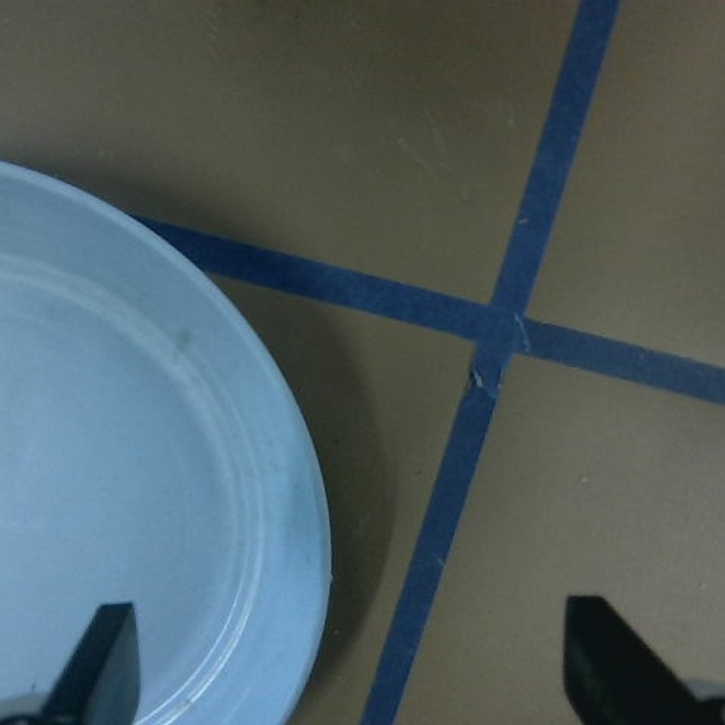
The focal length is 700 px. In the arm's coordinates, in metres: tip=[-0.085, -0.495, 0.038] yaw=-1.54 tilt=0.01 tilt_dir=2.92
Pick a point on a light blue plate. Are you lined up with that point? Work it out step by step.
Light blue plate: at (55, 429)
Going straight down, the gripper lands at: (336, 546)
Gap right in the picture ≈ -0.077 m
Gap up in the picture ≈ 0.037 m
Picture right, in the arm's axes = (cos(yaw), sin(yaw)) = (cos(-1.54), sin(-1.54)) = (0.031, -1.000)
Picture up, in the arm's axes = (-sin(yaw), cos(yaw)) = (1.000, 0.031)
Move = gap right × picture right + gap up × picture up = -0.077 × (0.031, -1.000) + 0.037 × (1.000, 0.031) = (0.035, 0.078) m
Target = tip + move = (-0.085, -0.495) + (0.035, 0.078) = (-0.050, -0.417) m
Length of the move = √(0.035² + 0.078²) = 0.085 m
Lined up (within 0.02 m)? 0.085 ≥ 0.02, so no
